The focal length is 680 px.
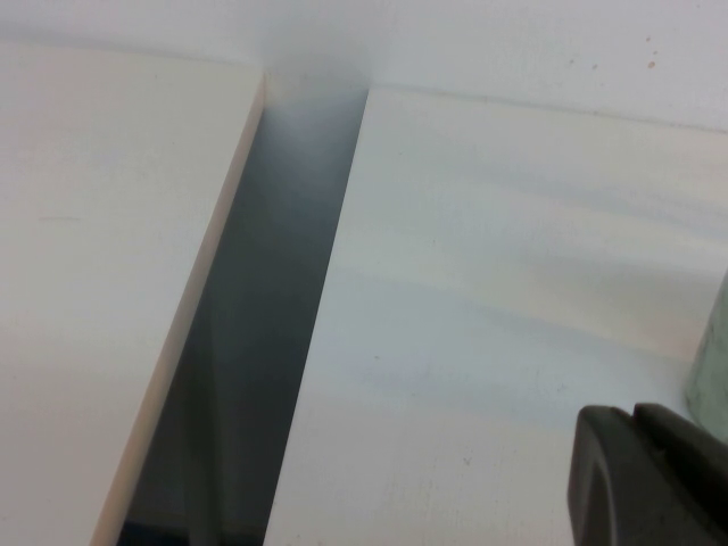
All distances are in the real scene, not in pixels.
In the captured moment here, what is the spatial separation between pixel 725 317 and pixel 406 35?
14.88 inches

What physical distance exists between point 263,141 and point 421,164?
20.6 centimetres

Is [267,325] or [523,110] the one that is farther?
[267,325]

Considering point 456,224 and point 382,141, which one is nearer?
point 456,224

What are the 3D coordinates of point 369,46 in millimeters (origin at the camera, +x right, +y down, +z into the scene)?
(8, -204, 596)

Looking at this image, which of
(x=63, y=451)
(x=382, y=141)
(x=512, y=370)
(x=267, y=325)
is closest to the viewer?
(x=63, y=451)

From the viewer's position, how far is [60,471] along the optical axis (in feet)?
0.966

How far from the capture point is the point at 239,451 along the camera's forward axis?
972mm

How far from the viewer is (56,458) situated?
0.981 ft

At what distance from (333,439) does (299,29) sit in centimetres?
40.5

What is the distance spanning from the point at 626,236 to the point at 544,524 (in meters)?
0.241

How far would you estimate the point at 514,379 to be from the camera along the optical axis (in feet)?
1.165

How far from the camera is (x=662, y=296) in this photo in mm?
418

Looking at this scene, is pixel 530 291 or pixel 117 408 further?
pixel 530 291

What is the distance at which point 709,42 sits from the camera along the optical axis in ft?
1.821

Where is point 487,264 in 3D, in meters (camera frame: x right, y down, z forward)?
(0.080, -0.011, 0.428)

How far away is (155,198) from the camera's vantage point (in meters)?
0.458

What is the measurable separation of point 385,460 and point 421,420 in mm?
30

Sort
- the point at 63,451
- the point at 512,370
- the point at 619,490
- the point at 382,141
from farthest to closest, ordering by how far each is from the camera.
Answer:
1. the point at 382,141
2. the point at 512,370
3. the point at 63,451
4. the point at 619,490

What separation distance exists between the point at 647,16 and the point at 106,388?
0.489 metres

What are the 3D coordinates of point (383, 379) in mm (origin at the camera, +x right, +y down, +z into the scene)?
(12, 49, 348)

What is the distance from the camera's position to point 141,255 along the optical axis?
41.0cm

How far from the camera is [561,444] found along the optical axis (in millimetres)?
326
